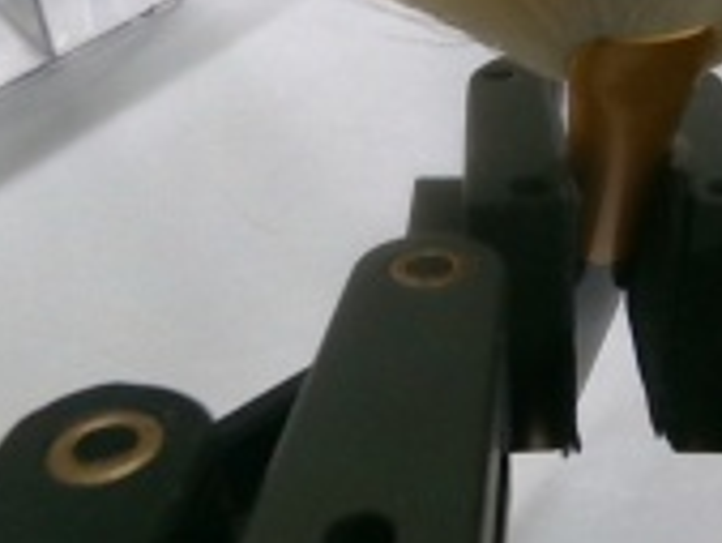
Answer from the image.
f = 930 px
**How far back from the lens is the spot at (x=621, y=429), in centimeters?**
22 centimeters.

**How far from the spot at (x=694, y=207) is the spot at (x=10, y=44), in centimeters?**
19 centimeters.

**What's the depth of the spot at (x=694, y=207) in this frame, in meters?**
0.08 meters.

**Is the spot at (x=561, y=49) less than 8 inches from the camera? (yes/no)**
Yes.

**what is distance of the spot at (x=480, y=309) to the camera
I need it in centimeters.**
8 centimeters.

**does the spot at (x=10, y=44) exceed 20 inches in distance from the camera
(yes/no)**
No.

